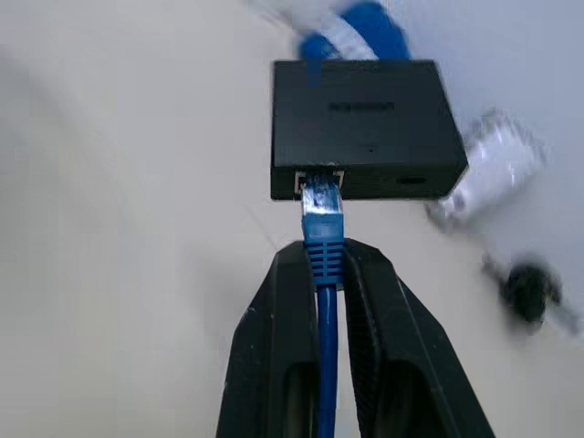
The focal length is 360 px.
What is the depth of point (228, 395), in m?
0.058
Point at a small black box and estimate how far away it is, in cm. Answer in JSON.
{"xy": [368, 122], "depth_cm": 10.2}
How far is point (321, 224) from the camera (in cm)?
9.6
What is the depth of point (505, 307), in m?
0.443
